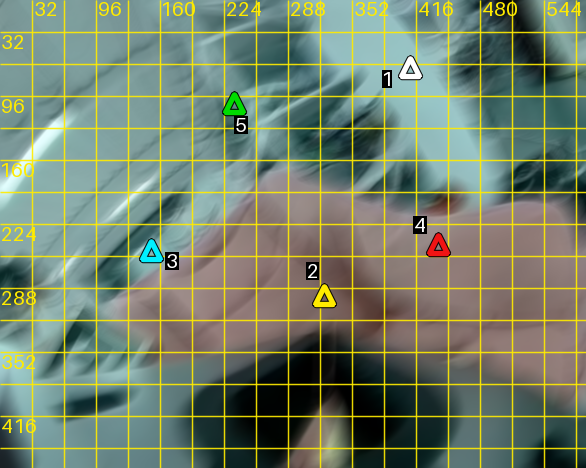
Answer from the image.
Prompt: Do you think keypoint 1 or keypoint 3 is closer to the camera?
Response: keypoint 1

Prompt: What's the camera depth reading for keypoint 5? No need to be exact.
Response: ~1297 mm

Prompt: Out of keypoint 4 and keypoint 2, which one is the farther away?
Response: keypoint 2

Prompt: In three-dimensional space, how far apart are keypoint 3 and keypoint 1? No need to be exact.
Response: ~5939 mm

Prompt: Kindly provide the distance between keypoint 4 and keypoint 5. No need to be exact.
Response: ~1461 mm

